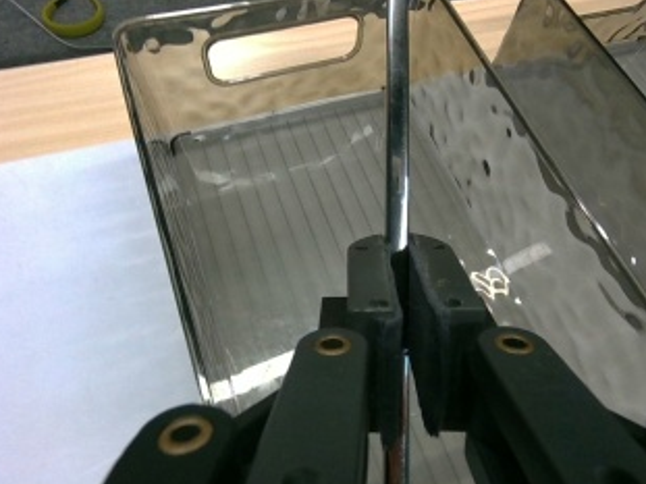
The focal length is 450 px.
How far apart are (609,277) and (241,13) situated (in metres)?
0.199

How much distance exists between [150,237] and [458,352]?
20.2 centimetres

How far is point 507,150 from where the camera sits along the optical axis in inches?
7.99

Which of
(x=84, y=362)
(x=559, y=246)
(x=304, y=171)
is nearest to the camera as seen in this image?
(x=559, y=246)

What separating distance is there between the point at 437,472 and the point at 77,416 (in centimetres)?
15.7

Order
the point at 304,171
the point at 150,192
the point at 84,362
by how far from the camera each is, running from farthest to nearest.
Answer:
the point at 304,171 → the point at 84,362 → the point at 150,192

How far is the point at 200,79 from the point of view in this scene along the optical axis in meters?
0.243

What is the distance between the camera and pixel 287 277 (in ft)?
0.759

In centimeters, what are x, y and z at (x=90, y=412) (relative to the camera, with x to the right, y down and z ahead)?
(-10.0, 7.4, 20.3)

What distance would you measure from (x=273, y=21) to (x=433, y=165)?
4.59 inches

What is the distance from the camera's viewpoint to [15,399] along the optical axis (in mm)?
204

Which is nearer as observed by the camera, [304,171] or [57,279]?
[57,279]

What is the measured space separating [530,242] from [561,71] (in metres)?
0.105

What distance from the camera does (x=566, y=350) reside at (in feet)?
0.656

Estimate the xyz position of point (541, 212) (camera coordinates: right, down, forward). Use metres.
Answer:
(0.097, -0.013, 0.192)

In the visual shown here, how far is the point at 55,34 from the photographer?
4.264ft

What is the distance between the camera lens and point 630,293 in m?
0.157

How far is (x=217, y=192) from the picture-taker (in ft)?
0.828

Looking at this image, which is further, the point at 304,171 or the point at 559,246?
the point at 304,171

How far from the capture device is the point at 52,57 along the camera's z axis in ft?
4.257

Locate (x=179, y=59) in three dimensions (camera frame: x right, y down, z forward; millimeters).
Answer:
(-70, -90, 227)

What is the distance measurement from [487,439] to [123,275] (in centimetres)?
20.5

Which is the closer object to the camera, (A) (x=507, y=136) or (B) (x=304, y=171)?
(A) (x=507, y=136)
